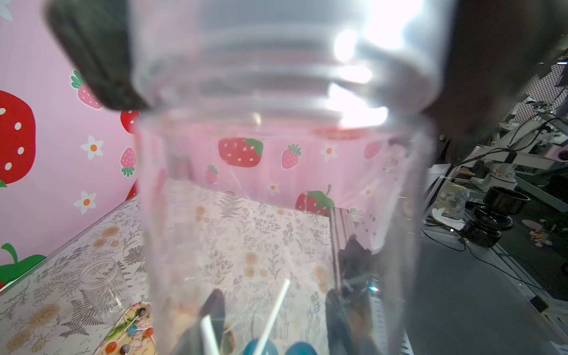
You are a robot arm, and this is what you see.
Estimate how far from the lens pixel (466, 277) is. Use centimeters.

55.6

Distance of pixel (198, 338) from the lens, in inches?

10.6

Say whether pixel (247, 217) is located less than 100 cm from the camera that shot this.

yes

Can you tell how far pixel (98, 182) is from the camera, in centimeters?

58.9

